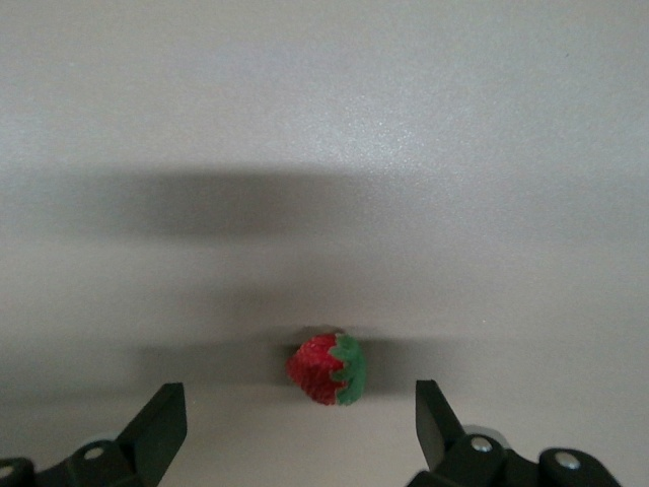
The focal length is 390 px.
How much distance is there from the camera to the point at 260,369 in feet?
0.61

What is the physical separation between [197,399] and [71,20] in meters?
0.17

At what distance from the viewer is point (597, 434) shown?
7.79 inches

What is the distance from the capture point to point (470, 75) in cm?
16.2

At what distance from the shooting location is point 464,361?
0.618 feet

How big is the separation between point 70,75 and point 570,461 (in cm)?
21.4

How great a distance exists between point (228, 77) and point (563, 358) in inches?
7.92

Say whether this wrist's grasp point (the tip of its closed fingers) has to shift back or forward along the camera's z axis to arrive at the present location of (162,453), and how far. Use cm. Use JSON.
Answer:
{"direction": "back", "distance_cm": 3.5}

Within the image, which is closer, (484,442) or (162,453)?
(484,442)

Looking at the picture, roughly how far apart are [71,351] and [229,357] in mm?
74

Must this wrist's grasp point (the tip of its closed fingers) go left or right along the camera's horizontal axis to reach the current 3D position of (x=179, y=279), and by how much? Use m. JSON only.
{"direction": "left", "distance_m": 0.055}

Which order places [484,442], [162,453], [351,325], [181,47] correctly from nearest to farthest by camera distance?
[484,442], [162,453], [181,47], [351,325]

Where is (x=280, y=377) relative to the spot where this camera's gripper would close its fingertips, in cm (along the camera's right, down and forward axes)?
(-1.2, 0.4, 2.4)

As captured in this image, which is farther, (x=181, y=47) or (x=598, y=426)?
(x=598, y=426)

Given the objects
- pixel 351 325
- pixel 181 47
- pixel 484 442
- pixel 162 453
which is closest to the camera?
pixel 484 442

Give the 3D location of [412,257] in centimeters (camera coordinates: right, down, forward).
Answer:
(3.8, 0.5, 17.7)

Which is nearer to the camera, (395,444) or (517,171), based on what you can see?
(517,171)

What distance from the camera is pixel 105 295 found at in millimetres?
177

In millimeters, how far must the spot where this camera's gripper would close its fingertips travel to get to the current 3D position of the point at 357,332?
37

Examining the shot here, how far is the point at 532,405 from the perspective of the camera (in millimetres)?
194

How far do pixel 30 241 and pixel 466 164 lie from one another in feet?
0.64

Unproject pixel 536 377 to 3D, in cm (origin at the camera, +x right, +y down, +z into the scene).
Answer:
(10.3, 6.5, 19.1)

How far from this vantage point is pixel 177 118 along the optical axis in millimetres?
163

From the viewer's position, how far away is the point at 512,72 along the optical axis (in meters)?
0.16

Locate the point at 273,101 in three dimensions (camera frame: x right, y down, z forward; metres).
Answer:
(-0.022, -0.059, 0.163)

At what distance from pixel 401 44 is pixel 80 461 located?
0.18 meters

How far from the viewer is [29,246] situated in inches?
6.75
